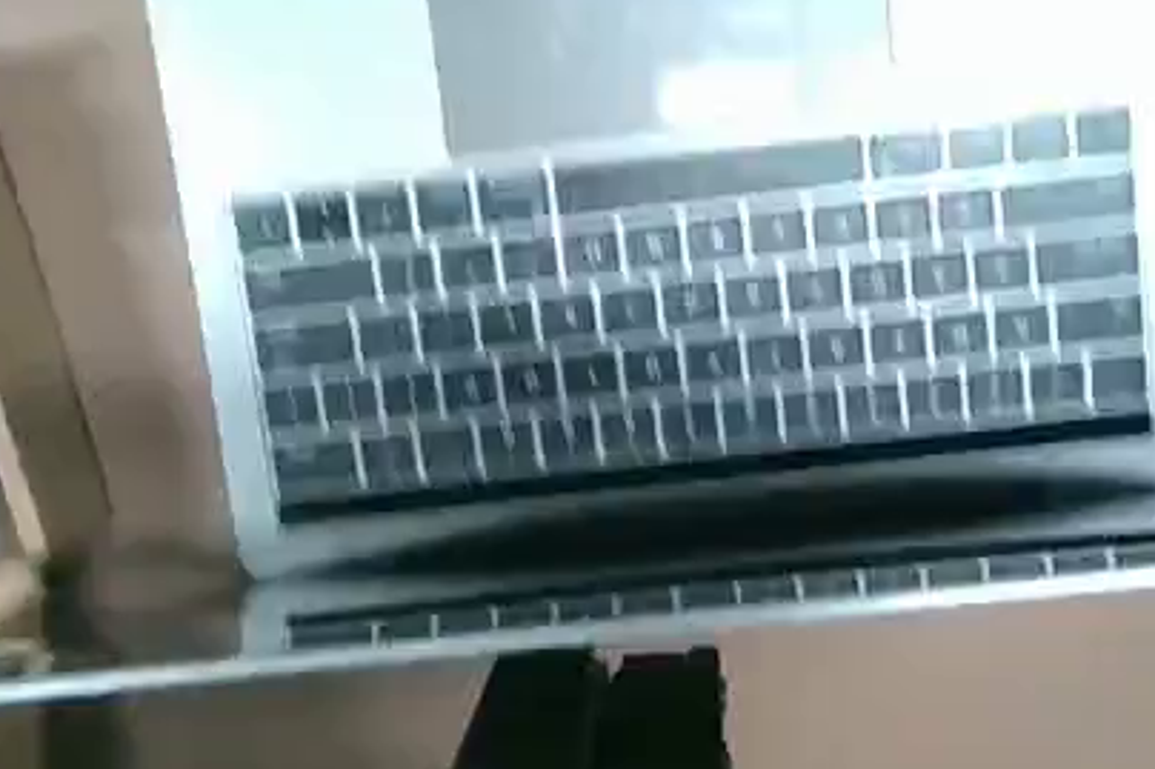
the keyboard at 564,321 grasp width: 9.4 centimeters
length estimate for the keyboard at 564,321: 27.4 centimeters
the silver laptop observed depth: 33.4 centimeters
